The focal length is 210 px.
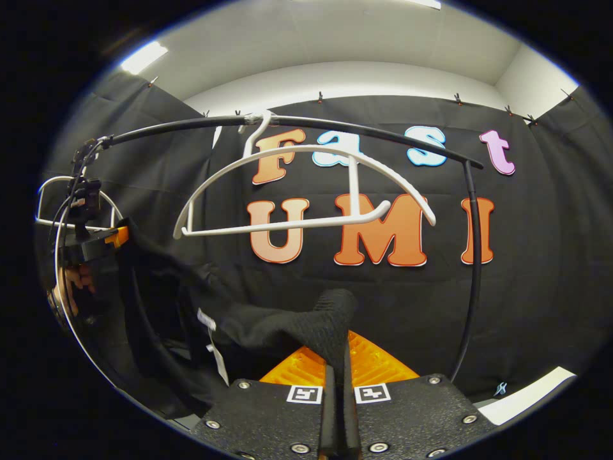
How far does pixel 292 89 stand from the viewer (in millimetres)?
1104

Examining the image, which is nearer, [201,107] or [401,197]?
[401,197]

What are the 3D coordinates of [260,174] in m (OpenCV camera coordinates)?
(-0.251, -0.329, 1.029)

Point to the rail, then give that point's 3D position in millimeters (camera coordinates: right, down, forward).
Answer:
(308,124), at (-3, -180, 272)

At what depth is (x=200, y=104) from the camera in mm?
1207

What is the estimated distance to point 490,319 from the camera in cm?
52.4

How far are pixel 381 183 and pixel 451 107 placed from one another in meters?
0.711

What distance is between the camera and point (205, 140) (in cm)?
109.0

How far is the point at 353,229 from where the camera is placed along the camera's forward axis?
785mm

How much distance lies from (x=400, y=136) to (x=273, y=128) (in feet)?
3.182

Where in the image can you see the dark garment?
(269,329)

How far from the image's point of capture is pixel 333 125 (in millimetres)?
273

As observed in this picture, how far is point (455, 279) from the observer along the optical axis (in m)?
0.607

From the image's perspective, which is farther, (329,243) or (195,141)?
(195,141)

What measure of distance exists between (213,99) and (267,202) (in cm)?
124.8

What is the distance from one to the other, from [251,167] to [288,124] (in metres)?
0.866

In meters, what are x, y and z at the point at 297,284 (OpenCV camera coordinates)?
(-0.043, 0.257, 0.824)

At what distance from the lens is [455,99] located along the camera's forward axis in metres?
0.724
